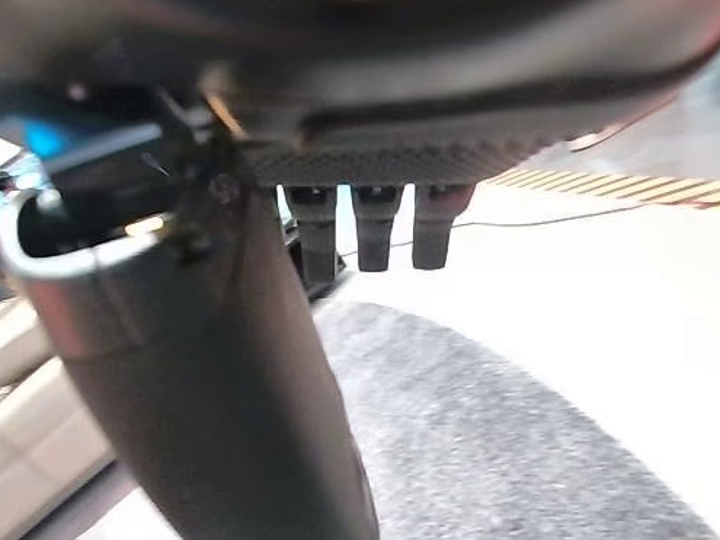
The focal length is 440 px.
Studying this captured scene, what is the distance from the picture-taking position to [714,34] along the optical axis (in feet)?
0.153

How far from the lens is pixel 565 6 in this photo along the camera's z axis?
0.147 ft

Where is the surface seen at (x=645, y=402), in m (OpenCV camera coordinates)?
(0.259, 0.122, 0.409)

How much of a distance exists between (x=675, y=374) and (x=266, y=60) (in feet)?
1.607

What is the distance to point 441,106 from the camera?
0.054 m

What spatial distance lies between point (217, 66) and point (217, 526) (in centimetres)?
6.3

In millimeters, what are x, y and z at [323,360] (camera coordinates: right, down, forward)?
(-7, 17, 78)

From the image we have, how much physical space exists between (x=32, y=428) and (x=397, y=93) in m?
1.068

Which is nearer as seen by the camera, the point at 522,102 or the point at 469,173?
the point at 522,102

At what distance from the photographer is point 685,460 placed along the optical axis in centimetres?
34.9

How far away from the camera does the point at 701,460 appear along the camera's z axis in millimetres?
342

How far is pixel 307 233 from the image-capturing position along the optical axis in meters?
0.124

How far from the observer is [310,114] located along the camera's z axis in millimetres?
54

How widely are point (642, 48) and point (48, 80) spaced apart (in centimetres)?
6.3

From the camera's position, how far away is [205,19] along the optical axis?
0.146 feet

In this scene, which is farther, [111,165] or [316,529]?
[316,529]

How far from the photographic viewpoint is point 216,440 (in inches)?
2.31

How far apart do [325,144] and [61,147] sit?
0.031 m

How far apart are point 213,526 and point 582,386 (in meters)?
0.480

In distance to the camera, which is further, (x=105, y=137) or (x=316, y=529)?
(x=316, y=529)

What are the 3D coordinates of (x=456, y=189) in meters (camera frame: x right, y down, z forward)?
(0.022, -0.019, 0.108)
